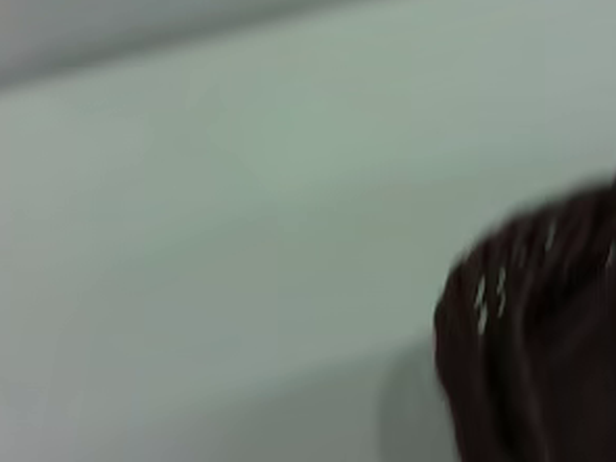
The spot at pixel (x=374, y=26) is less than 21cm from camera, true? No
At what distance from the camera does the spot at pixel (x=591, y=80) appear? About 46.9cm
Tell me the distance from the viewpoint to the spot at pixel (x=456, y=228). About 42.9cm
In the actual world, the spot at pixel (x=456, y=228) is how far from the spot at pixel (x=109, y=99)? About 14.3cm
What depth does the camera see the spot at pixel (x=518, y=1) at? About 49.8cm
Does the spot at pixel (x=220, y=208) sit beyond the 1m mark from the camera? No
